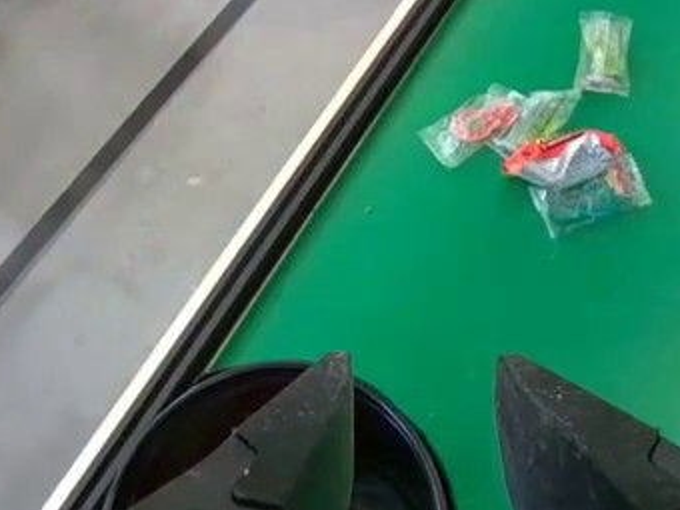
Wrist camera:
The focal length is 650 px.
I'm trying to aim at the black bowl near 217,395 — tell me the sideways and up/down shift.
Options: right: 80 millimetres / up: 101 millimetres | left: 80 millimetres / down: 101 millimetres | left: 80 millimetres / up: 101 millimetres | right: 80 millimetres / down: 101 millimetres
left: 80 millimetres / down: 101 millimetres
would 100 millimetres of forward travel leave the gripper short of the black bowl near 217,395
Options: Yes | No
Yes
